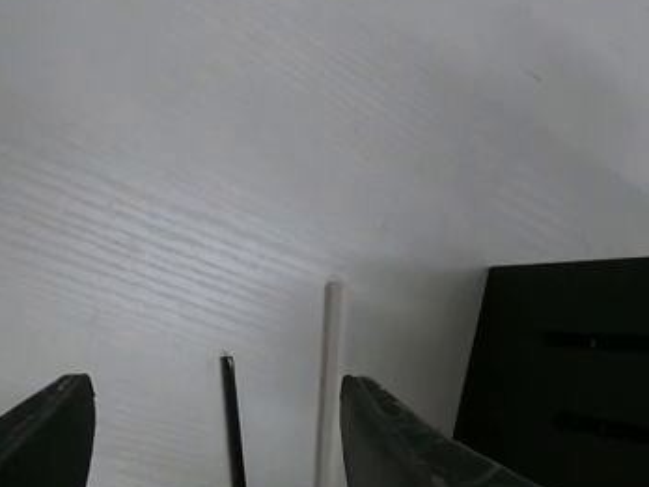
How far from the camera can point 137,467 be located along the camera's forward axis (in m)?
0.238

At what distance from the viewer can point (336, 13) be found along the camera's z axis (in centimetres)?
29.8

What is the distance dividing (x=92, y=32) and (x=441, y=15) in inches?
6.09

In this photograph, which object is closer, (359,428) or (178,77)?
(359,428)

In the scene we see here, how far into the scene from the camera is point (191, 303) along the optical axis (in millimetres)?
254

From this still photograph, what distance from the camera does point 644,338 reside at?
26.1cm

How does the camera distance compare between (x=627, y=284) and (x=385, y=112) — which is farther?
(x=385, y=112)

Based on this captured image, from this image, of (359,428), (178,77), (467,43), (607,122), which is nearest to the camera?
(359,428)

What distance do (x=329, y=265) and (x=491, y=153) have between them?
0.331 feet

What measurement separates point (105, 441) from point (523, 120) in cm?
23.5

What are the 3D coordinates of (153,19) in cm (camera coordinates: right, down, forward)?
(-5.9, -7.7, 25.4)

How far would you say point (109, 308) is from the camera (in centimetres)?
23.7

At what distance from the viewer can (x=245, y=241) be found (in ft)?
0.878

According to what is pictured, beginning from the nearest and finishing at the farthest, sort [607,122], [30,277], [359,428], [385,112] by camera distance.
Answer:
[359,428] < [30,277] < [385,112] < [607,122]

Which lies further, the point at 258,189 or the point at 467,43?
the point at 467,43

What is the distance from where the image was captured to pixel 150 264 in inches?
9.69

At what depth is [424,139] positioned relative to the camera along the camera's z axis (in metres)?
0.318

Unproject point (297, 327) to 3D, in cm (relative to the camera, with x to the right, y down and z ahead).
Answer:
(-1.1, 3.2, 27.7)

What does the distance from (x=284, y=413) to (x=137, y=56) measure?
0.454ft

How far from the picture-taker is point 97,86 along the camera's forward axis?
241 millimetres

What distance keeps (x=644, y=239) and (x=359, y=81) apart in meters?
0.189

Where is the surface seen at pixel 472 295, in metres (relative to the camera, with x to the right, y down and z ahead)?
(0.064, 0.023, 0.328)

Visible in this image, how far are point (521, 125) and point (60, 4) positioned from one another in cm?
21.0
